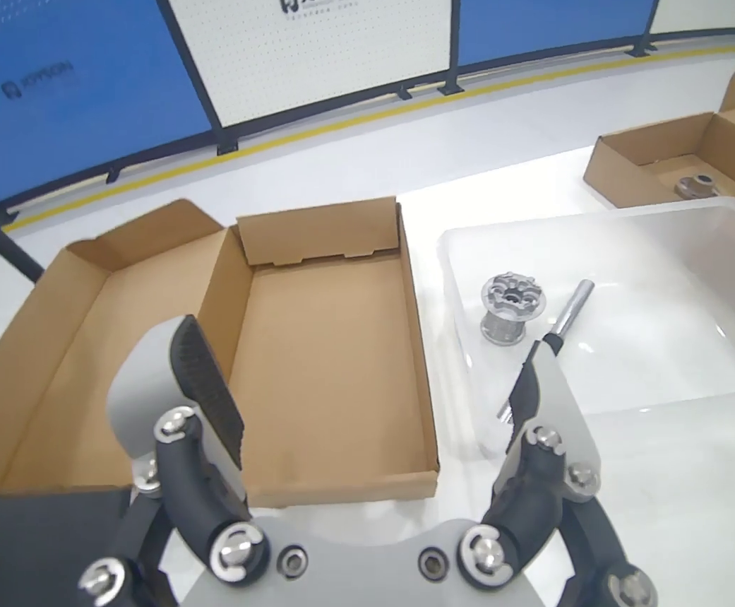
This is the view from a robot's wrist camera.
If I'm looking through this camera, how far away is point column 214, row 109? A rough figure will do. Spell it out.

one thousand five hundred ninety-nine millimetres

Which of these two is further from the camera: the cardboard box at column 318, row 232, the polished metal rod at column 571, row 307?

the cardboard box

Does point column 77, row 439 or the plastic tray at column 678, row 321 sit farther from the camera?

the plastic tray at column 678, row 321

